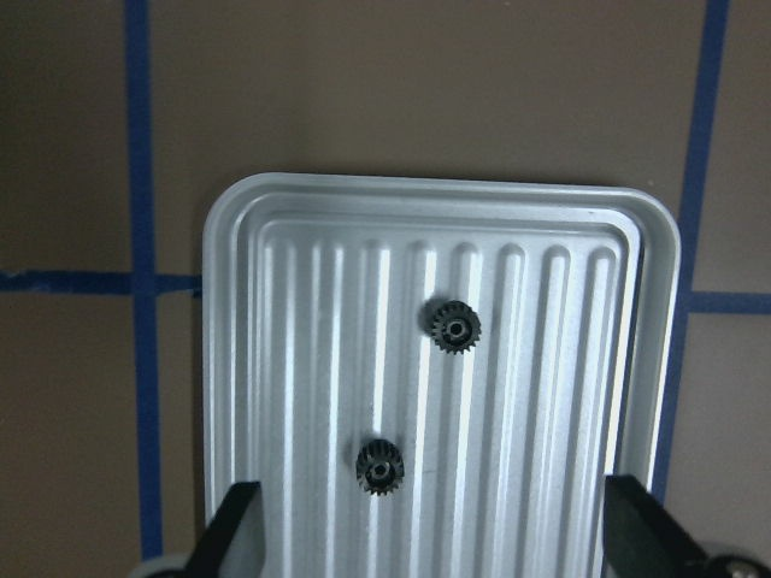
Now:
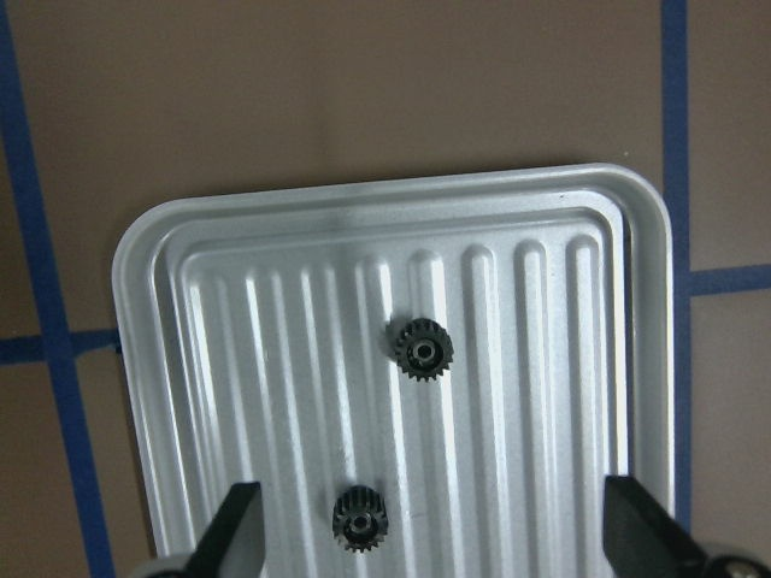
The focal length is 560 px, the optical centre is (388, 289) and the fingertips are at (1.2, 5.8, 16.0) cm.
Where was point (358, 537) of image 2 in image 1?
[376, 482]
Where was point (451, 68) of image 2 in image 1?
[512, 91]
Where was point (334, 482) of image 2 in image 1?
[361, 433]
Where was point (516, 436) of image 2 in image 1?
[522, 413]
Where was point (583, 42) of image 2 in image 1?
[627, 83]
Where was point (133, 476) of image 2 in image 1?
[189, 405]
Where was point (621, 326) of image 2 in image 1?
[625, 330]
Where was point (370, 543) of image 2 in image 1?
[387, 488]
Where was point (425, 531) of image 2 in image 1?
[433, 487]
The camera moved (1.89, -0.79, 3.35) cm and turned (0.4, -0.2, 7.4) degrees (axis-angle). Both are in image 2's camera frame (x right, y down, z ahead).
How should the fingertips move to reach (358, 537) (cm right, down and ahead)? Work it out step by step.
Same point in image 1: (376, 482)
Lens distortion: small
With the camera's turn undone = (376, 482) rotated by (-0.4, 0.2, -7.4) degrees = (403, 486)
Parallax in y = 486 - 537 = -51 px
Pixels from centre = 486 - 289 = 197 px
Depth = (focal length * move down - pixels from centre * move ahead) / parallax = (560 * (-0.79) - 197 * 3.35) / (-51) = (-442.4 - 659.95) / (-51) = -1102.35 / (-51) = 21.6 cm
Right of the camera = (x - centre x) * depth / focal length = (358 - 388) * 21.6 / 560 = -1.2 cm
Down from the camera = (y - centre y) * depth / focal length = (537 - 289) * 21.6 / 560 = 9.6 cm
From the fingertips = (right, down, depth) - fingertips = (-1.2, 9.6, 21.6) - (1.2, 5.8, 16.0) = (-2.4, 3.8, 5.6) cm
Between the fingers? no
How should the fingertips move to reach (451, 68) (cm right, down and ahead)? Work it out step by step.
Same point in image 1: (512, 91)
Lens distortion: small
With the camera's turn undone = (512, 91) rotated by (-0.4, 0.2, -7.4) degrees = (487, 81)
Parallax in x = 487 - 451 = 36 px
Pixels from centre = 487 - 388 = 99 px
Depth = (focal length * move right - pixels from centre * move ahead) / parallax = (560 * 1.89 - 99 * 3.35) / 36 = (1058.4 - 331.65) / 36 = 726.75 / 36 = 20.2 cm
Right of the camera = (x - centre x) * depth / focal length = (451 - 388) * 20.2 / 560 = 2.3 cm
Down from the camera = (y - centre y) * depth / focal length = (68 - 289) * 20.2 / 560 = -8.0 cm
From the fingertips = (right, down, depth) - fingertips = (2.3, -8.0, 20.2) - (1.2, 5.8, 16.0) = (1.1, -13.8, 4.2) cm
Between the fingers? no
